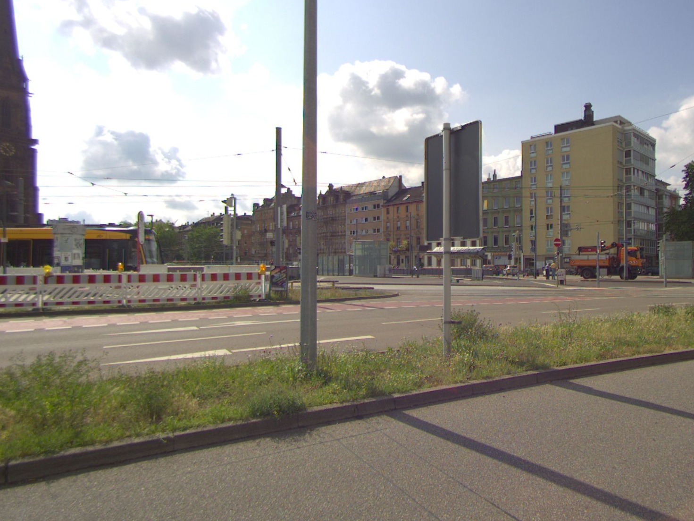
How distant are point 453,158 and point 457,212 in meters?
0.78

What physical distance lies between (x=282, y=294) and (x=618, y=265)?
140 feet

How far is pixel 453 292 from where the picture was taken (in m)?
21.6

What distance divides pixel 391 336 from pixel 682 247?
57444 millimetres

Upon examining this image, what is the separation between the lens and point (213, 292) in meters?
16.3

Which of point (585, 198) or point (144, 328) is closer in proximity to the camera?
point (144, 328)

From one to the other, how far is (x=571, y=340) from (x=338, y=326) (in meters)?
5.05

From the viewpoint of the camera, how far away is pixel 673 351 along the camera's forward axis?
6599 mm

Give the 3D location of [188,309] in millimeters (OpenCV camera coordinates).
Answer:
(-4533, 1356, 13921)

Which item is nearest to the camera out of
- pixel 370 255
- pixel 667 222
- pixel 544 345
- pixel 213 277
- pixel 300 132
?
pixel 300 132

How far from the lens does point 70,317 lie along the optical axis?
12.5m

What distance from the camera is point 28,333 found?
979 cm

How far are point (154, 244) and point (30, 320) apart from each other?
15300 mm

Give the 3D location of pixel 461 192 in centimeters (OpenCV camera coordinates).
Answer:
(164, -93, 653)

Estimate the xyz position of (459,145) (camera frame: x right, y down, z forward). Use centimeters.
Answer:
(163, -159, 658)

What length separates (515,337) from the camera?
7.69m

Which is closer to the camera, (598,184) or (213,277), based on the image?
(213,277)

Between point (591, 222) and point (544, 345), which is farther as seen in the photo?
point (591, 222)

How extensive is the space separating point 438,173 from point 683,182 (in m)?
81.5

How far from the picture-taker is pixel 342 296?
18202 millimetres

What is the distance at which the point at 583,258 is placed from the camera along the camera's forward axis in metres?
49.3

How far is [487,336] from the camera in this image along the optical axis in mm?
7144

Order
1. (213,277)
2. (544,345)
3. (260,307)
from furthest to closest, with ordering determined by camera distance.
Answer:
(213,277), (260,307), (544,345)
